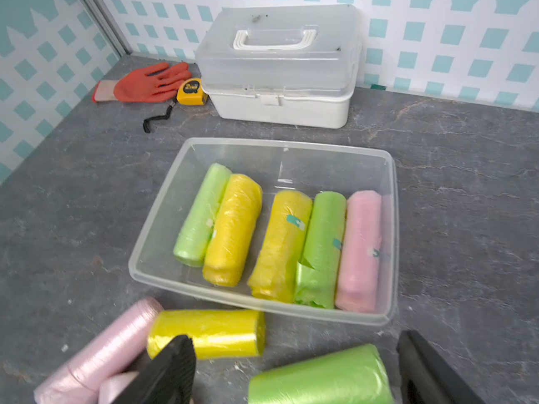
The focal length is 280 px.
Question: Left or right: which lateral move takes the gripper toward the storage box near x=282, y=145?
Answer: left

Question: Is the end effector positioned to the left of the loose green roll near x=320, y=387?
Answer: Yes.

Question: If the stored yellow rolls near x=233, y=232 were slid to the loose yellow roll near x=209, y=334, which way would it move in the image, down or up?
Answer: down

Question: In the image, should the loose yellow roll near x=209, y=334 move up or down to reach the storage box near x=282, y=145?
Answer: up

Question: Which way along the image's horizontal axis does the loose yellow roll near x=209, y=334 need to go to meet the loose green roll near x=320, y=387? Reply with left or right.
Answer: right

